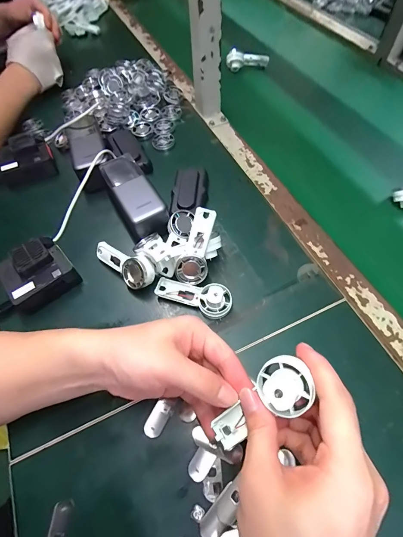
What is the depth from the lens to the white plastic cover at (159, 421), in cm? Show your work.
Edges: (168, 400), (148, 437)
Real size across the view ~ 4.3 cm
Size in pixels = sqrt((168 - 148)**2 + (437 - 400)**2) = 42 px
Focal length ~ 290 px
Distance = focal length * real size / size in pixels = 290 * 4.3 / 42 = 29.7 cm
